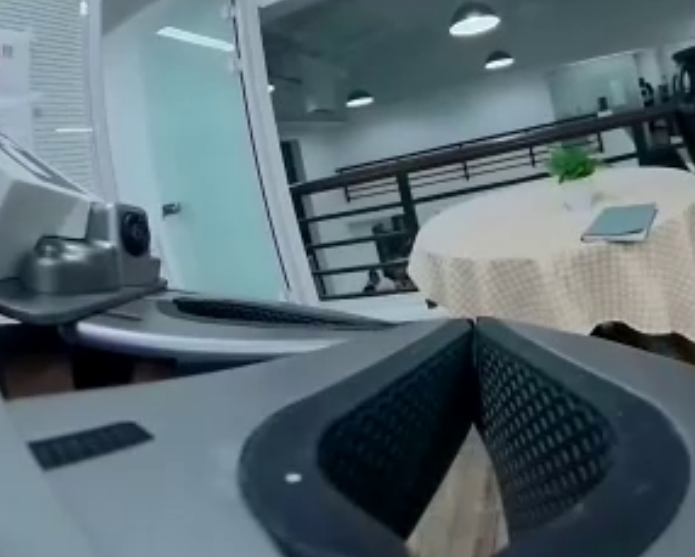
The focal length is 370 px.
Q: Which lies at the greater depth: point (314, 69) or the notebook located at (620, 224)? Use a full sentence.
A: Between point (314, 69) and the notebook located at (620, 224), the more distant from the lens is point (314, 69).
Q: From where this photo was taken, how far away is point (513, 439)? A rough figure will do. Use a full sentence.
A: Seen from the camera, point (513, 439) lies at a depth of 8 cm.
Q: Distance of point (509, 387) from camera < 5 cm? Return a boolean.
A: false
